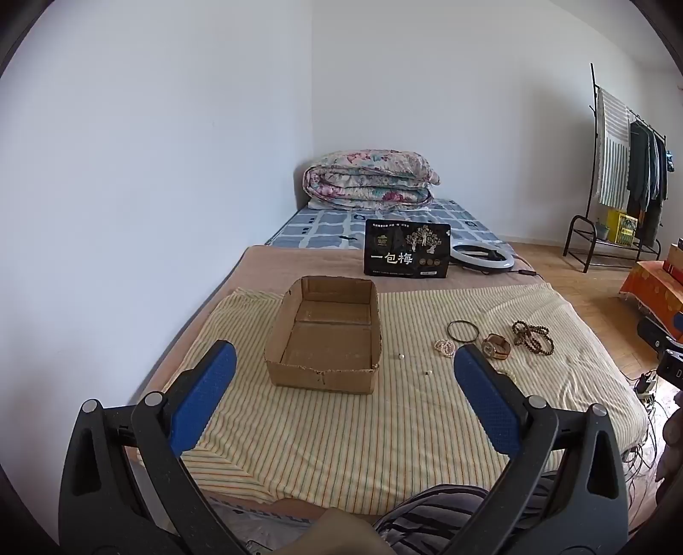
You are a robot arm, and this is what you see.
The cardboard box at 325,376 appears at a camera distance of 0.35 m.
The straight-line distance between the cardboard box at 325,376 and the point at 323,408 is 0.06 m.
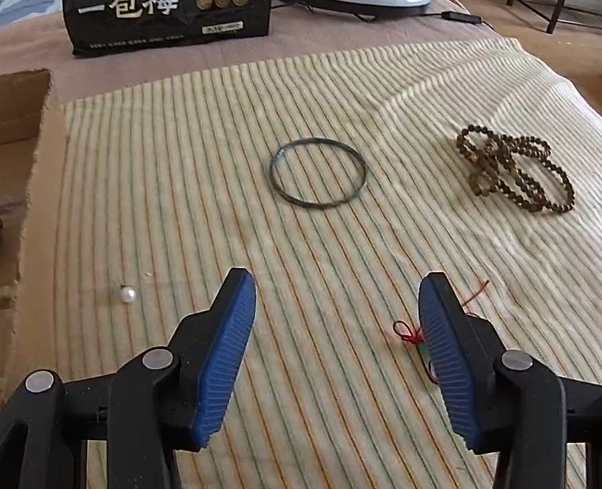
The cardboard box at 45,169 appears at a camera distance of 0.22 m.
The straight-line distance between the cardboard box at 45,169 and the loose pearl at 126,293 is 0.09 m.
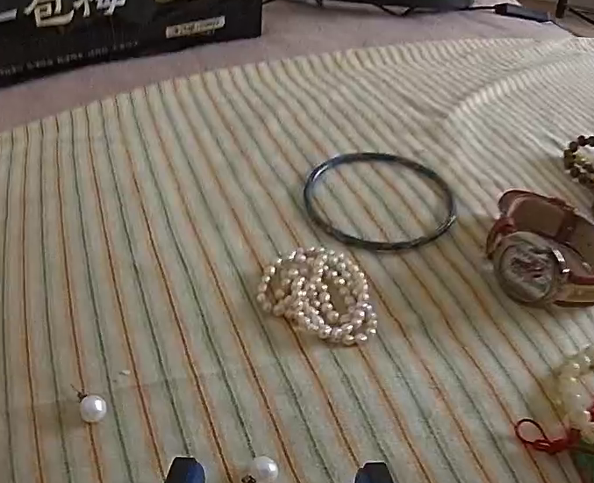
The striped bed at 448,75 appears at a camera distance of 0.36 m.
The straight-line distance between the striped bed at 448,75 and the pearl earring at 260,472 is 0.31 m.
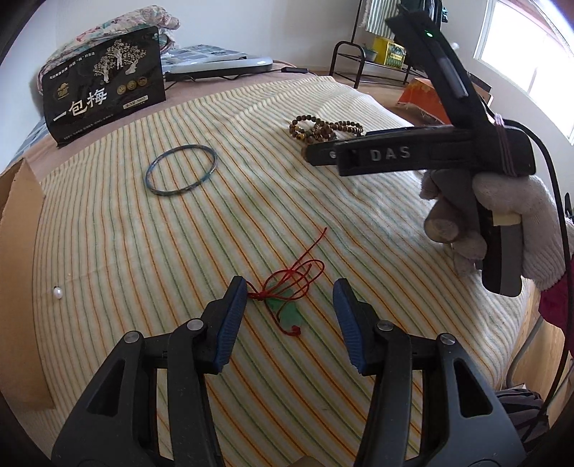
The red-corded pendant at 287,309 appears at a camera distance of 0.12 m.
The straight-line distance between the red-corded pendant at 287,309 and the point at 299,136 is 0.18 m.
